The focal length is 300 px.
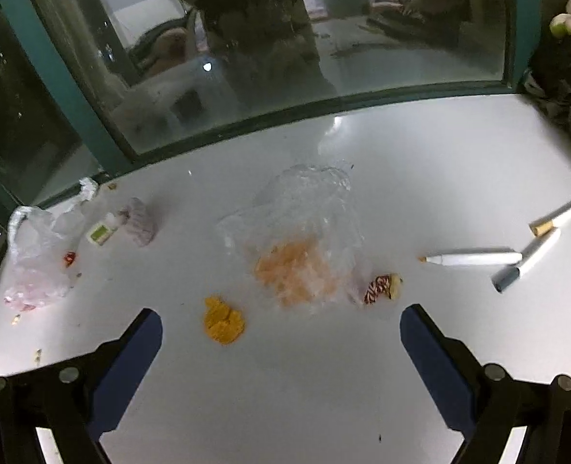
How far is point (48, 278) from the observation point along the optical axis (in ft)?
1.17

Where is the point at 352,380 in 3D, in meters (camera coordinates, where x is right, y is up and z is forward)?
(0.058, -0.127, 0.228)

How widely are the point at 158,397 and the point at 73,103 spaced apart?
20.05 inches

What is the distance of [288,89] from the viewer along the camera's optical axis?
46.0cm

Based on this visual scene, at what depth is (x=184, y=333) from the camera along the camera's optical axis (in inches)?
11.74

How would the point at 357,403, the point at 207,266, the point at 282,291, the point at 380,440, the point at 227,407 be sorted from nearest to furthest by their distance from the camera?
the point at 380,440, the point at 357,403, the point at 227,407, the point at 282,291, the point at 207,266

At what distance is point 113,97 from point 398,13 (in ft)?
1.66

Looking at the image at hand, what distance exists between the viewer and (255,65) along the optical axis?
422 millimetres

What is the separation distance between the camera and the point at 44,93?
0.39 meters

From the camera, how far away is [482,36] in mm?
346

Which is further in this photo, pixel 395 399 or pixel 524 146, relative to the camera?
pixel 524 146

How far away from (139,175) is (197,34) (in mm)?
297

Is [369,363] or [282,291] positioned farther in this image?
[282,291]

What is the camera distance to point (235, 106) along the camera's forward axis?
0.48 m

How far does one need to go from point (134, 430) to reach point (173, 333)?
12.6 cm

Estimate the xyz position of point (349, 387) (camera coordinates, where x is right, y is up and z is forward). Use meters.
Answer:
(0.055, -0.133, 0.224)

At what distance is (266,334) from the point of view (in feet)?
0.90

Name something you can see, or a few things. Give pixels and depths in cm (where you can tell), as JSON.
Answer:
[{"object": "green label", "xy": [104, 230], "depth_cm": 42.7}, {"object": "white table", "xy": [283, 419], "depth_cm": 22.0}, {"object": "small red-and-white wrapper", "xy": [382, 287], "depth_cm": 27.1}, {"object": "pink wad", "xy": [140, 221], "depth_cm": 38.1}, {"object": "clear plastic bag", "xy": [302, 230]}]
